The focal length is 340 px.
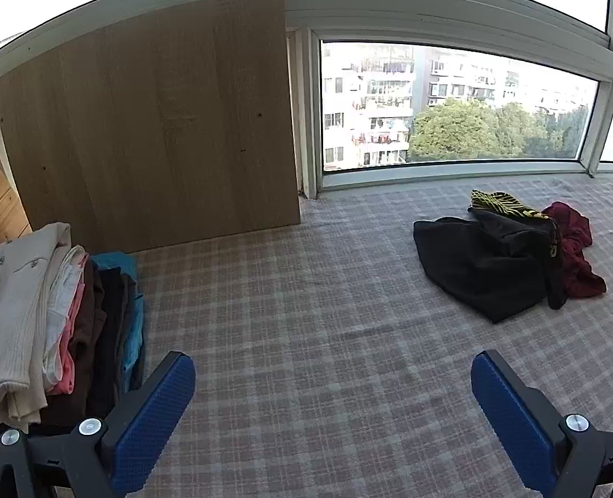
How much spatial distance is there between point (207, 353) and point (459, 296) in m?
0.359

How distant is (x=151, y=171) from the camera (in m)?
0.515

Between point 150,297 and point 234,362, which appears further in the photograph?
point 150,297

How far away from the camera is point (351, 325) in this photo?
17.10 inches

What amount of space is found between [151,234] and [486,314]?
0.577 m

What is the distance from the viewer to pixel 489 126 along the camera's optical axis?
0.695 meters

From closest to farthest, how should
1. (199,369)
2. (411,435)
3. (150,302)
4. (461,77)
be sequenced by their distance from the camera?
(411,435) → (199,369) → (150,302) → (461,77)

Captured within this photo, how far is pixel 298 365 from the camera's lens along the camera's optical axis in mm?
392

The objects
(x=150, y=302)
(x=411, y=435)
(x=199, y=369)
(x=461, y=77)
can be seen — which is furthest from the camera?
(x=461, y=77)

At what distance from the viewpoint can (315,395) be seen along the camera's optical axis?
35.8cm

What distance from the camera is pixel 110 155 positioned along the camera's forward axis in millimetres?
485

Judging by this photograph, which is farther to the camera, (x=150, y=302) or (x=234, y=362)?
(x=150, y=302)

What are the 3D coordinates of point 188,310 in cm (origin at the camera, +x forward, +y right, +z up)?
(46.9, -17.5, -9.0)

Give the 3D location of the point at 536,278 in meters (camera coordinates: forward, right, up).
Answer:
(0.431, 0.358, -0.045)

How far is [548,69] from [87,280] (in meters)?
1.059

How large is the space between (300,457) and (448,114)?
0.717m

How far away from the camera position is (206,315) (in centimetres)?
46.1

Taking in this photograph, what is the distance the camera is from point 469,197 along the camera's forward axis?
2.169ft

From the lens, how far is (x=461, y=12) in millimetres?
453

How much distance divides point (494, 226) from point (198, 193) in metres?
0.519

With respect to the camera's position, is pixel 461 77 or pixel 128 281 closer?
pixel 128 281

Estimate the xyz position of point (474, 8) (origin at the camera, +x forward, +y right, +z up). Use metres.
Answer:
(0.445, 0.300, 0.453)

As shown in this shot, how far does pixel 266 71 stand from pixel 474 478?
0.605 meters
